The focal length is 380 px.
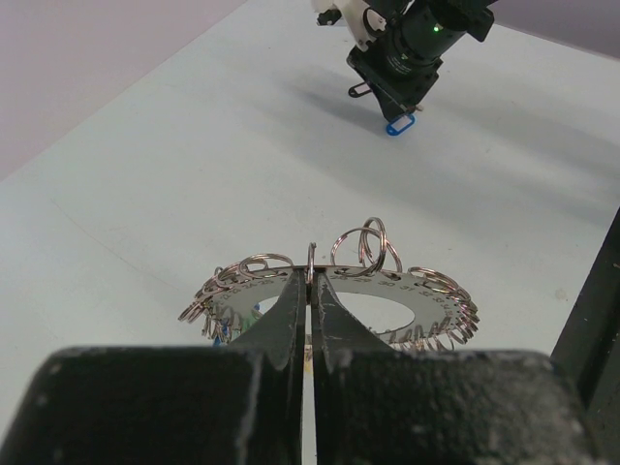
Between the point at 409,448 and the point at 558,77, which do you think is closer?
the point at 409,448

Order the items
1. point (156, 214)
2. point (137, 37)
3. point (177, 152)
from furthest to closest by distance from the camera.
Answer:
point (137, 37) → point (177, 152) → point (156, 214)

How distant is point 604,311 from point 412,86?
0.316 m

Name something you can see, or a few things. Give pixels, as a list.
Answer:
- keyring (426,295)

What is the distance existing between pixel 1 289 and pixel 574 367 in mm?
628

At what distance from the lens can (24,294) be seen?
436mm

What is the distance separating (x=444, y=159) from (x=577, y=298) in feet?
0.728

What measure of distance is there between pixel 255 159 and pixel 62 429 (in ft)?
1.659

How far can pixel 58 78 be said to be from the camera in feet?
1.727

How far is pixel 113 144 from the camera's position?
55.0cm

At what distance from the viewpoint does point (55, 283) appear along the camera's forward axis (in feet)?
1.450

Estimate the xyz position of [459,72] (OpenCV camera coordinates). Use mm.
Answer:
(224, -250, 576)

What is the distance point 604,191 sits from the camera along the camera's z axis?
45.5 centimetres

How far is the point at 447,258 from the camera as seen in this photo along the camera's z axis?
1.394 feet

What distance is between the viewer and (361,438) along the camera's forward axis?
0.031 metres

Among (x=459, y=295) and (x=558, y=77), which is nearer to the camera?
(x=459, y=295)

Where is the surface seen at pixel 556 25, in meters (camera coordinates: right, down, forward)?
(0.408, -0.352, 0.629)

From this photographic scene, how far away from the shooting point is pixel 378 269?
0.481ft
